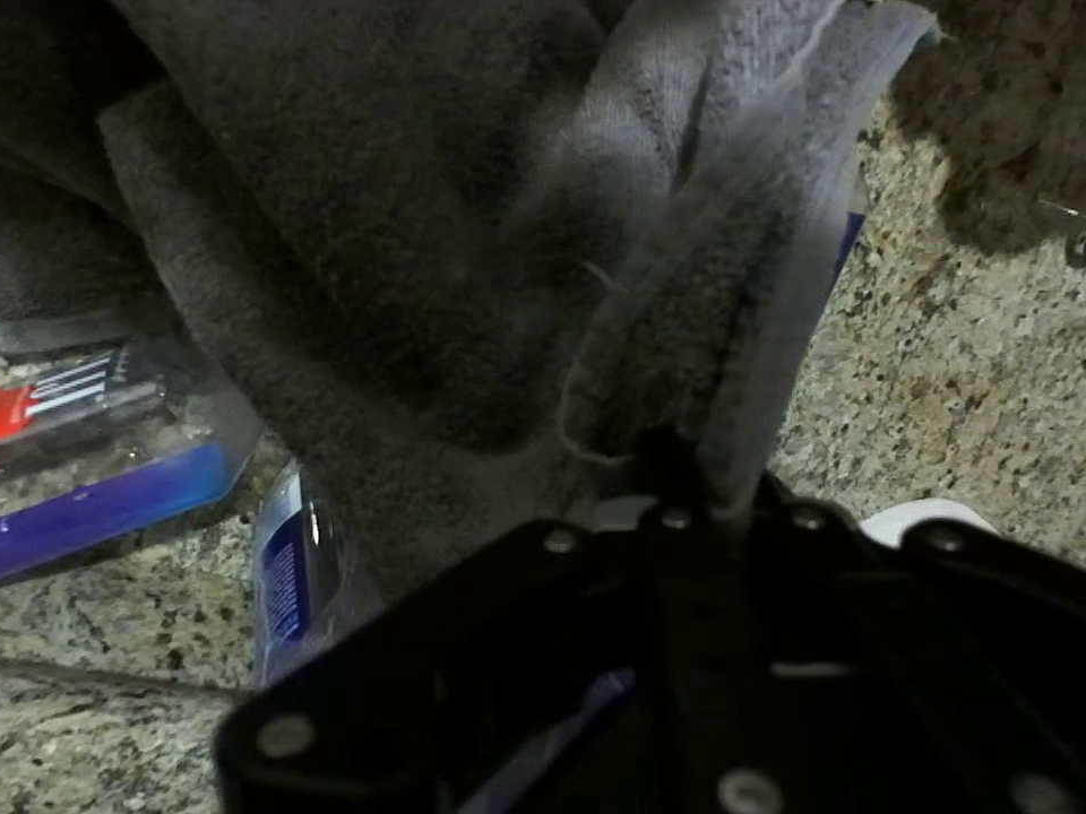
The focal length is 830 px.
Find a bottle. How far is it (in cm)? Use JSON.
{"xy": [70, 456], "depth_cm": 34.5}
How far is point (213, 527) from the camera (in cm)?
40.3
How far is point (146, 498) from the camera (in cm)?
34.4
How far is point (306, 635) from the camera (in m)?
0.296
